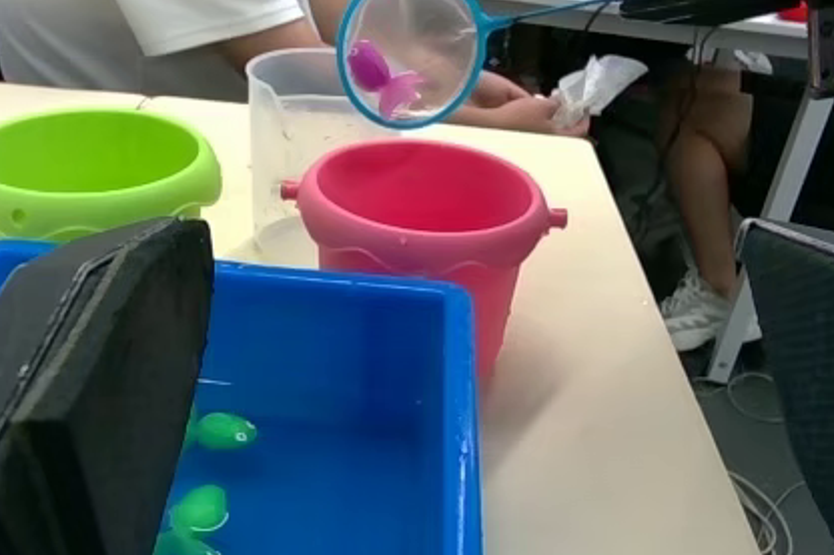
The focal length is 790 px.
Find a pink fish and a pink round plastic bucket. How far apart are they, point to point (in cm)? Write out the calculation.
Pink fish: pixel (367, 65), depth ≈ 39.2 cm
Pink round plastic bucket: pixel (415, 209), depth ≈ 39.3 cm
Offset across the image ≈ 7.6 cm
Depth offset = 39.3 - 39.2 = 0.1 cm
Straight-line distance = √(offset across the image² + depth offset²) = √(7.6² + 0.1²) = 7.6 cm
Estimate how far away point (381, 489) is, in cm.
29.3
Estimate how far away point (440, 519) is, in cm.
21.4
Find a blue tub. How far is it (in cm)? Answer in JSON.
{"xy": [349, 541], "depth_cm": 27.0}
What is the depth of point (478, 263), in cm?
32.6
